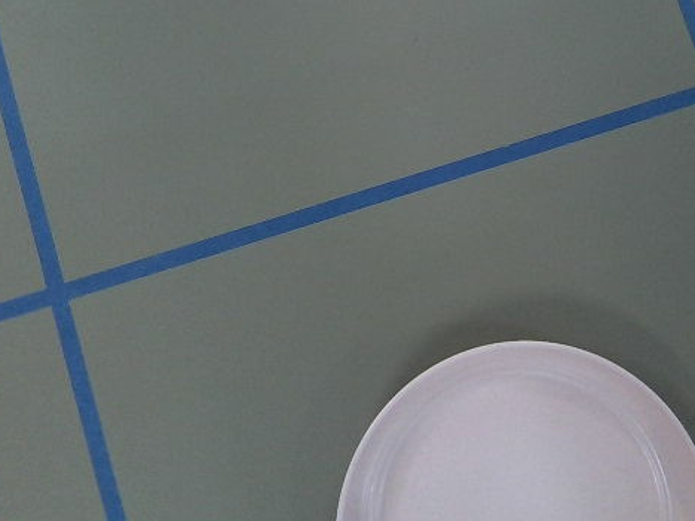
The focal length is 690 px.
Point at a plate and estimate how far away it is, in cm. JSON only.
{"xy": [519, 431], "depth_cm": 39.0}
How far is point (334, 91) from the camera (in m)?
0.41
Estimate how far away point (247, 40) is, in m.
0.41
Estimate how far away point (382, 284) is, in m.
0.40
